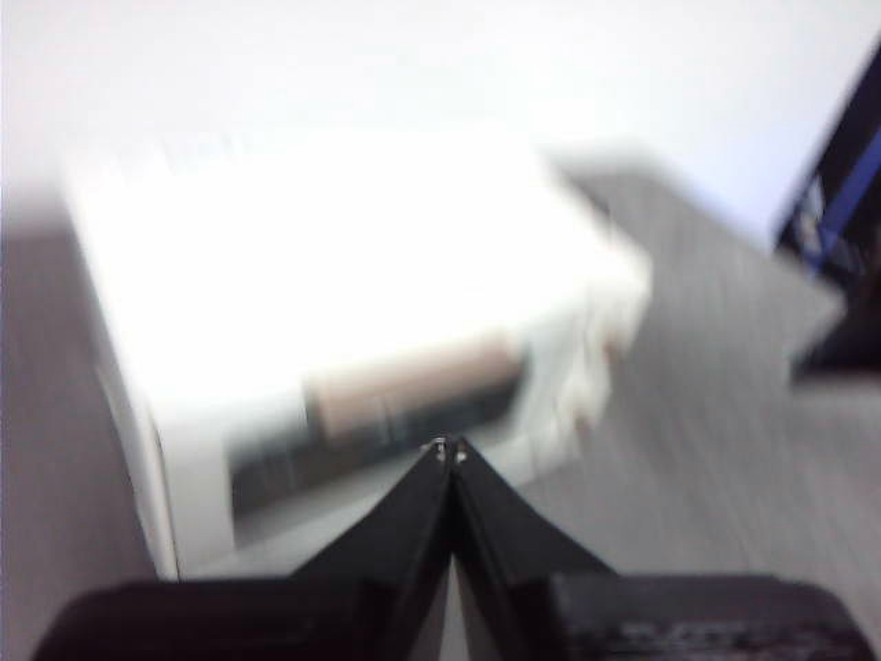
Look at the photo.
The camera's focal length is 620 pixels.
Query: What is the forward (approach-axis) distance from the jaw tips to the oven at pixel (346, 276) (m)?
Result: about 0.286 meters
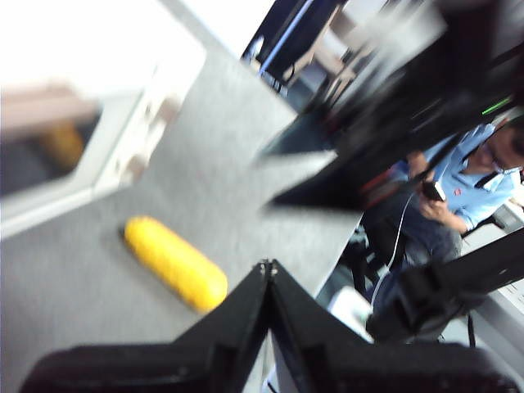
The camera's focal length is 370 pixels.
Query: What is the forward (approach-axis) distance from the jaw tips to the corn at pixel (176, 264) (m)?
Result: about 0.244 meters
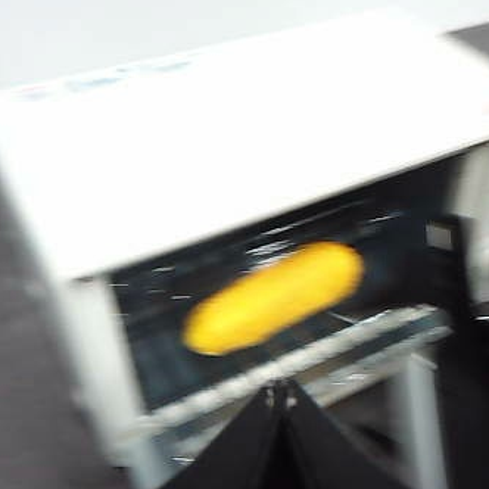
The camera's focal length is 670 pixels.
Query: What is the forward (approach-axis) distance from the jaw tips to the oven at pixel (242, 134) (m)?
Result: about 0.326 meters
